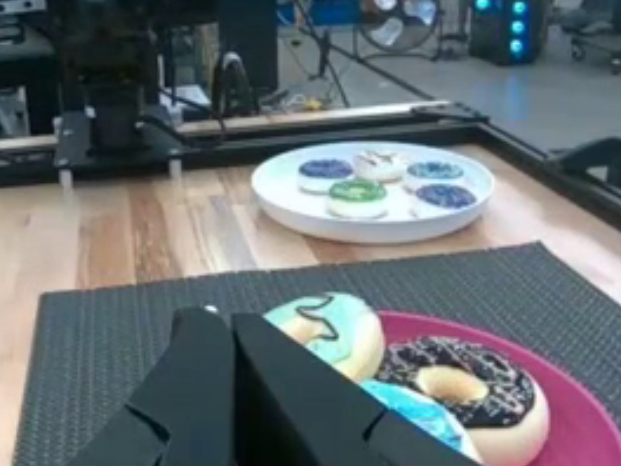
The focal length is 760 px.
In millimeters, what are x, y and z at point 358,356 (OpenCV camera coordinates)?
(19, 54, 348)

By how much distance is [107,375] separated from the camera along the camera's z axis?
1.375 ft

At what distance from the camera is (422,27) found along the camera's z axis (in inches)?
155.65

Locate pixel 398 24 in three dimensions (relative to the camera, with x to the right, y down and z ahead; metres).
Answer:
(0.412, -1.024, 3.895)

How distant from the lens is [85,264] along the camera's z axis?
1.808 feet

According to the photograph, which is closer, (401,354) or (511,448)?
(511,448)

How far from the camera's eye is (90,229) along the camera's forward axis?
614mm

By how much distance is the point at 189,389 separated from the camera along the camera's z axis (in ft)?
0.265

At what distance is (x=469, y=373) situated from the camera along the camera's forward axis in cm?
37.7

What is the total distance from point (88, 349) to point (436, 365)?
0.199 metres

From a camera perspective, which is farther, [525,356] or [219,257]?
[219,257]

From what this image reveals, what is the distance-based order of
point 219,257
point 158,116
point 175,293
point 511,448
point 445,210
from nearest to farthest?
point 511,448, point 175,293, point 219,257, point 445,210, point 158,116

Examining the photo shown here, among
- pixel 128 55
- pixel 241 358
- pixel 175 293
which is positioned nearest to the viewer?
pixel 241 358

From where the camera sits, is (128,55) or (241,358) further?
(128,55)

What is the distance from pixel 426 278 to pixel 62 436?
0.268m

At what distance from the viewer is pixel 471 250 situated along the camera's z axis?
1.892 feet

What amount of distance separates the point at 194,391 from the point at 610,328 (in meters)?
0.438

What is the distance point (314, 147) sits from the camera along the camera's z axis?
78.7cm

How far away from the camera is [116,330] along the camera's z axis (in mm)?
465

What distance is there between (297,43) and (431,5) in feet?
2.267

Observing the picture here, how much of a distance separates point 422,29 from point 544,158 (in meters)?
3.391

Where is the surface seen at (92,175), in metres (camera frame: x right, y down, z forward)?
(-0.211, -0.056, 0.722)
